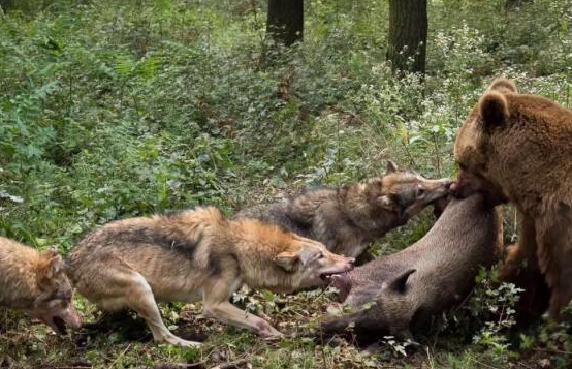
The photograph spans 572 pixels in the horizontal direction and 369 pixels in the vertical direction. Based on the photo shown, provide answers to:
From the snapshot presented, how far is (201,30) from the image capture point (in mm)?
18006

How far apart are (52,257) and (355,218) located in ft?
9.99

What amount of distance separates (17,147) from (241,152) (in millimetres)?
2740

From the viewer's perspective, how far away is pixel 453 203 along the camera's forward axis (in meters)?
7.87

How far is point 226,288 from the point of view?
7.85m

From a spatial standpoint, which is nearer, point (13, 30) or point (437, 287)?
point (437, 287)

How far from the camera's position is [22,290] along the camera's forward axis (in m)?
7.74

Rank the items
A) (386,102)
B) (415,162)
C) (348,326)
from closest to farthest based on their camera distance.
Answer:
(348,326) → (415,162) → (386,102)

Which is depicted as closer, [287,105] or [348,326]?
[348,326]

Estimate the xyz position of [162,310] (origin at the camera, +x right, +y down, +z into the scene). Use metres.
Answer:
(-1.16, 1.19, 8.37)

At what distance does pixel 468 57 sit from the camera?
12822 mm

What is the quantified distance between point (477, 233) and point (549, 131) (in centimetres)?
113

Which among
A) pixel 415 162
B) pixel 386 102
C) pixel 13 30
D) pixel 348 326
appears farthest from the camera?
pixel 13 30

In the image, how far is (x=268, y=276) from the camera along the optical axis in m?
8.05

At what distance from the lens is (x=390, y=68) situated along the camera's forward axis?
44.2 feet

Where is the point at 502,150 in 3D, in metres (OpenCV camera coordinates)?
(1.74, -0.27, 7.14)

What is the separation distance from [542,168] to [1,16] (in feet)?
43.9

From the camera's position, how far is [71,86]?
12.4 meters

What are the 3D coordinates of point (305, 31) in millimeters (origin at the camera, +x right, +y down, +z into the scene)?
(398, -3184, 18383)

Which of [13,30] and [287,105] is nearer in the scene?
[287,105]

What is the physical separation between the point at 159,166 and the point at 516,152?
14.4ft

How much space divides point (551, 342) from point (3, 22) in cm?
1336

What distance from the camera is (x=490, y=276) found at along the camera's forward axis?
7147 millimetres
